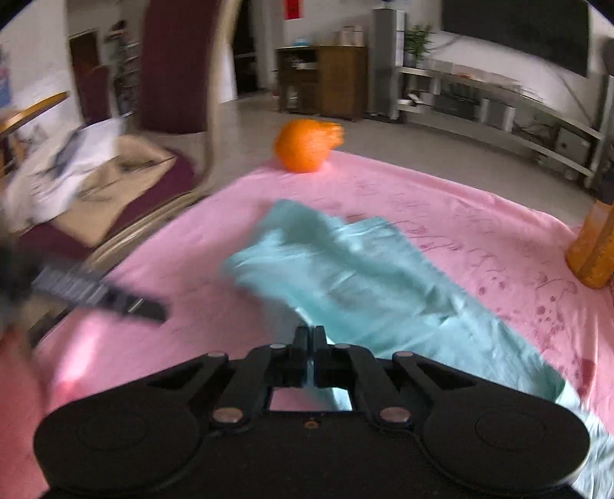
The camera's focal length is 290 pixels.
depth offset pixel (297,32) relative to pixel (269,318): 5.7 ft
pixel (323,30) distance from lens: 6.2 ft
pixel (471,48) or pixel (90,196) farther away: pixel (471,48)
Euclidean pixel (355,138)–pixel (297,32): 4.7 ft
